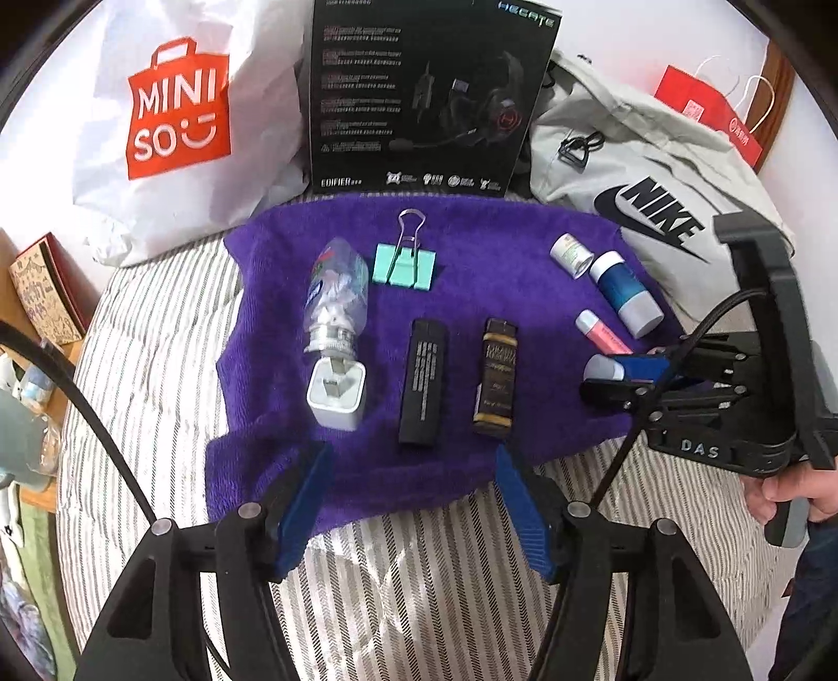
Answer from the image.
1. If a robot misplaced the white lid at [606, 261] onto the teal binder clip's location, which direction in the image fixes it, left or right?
right
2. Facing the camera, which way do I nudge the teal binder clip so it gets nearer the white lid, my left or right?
left
